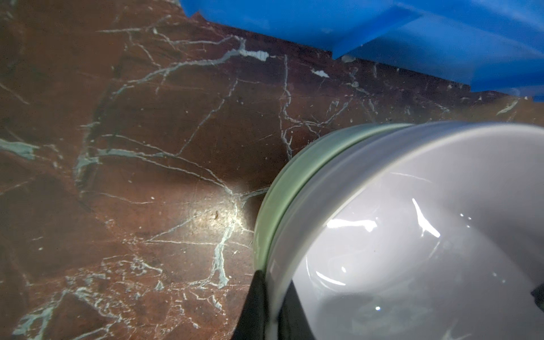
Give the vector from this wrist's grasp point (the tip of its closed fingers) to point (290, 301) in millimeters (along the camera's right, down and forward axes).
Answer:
(8, -5, -23)

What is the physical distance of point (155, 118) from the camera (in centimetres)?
13.2

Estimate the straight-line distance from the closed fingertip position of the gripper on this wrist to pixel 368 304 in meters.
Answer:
0.095

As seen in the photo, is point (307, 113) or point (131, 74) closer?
point (131, 74)

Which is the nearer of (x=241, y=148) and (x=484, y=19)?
(x=484, y=19)

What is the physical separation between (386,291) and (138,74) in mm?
224

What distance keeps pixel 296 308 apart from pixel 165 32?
0.161 metres

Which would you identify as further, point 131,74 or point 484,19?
point 131,74

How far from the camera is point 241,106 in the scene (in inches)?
5.70

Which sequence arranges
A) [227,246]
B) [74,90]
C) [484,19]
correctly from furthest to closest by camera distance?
[227,246], [74,90], [484,19]

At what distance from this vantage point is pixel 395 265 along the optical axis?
0.139 m

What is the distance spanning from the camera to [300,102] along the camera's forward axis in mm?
156

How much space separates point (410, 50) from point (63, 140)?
235 millimetres

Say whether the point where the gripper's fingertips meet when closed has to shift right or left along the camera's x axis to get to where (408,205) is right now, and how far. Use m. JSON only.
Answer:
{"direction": "right", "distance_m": 0.093}

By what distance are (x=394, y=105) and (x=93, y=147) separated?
0.799ft

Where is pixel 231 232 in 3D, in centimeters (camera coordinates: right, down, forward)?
(-3.5, 5.1, 16.5)

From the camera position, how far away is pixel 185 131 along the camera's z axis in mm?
139

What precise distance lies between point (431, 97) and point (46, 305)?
14.37 inches

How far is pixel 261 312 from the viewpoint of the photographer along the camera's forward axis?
0.224 ft

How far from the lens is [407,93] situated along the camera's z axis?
7.06 inches

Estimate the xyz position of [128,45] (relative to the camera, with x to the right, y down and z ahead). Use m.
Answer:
(-0.091, -0.073, 0.120)

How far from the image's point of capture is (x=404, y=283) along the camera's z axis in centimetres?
13.8

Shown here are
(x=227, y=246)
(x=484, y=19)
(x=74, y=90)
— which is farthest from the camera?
(x=227, y=246)

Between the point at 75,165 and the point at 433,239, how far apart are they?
24.5 cm

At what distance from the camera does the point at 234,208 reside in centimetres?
16.0

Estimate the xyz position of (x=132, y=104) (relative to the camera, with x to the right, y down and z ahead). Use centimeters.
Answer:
(-9.3, -4.1, 12.7)

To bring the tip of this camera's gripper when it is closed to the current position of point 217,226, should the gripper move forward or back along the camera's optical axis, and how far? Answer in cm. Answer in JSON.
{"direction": "forward", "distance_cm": 6.6}
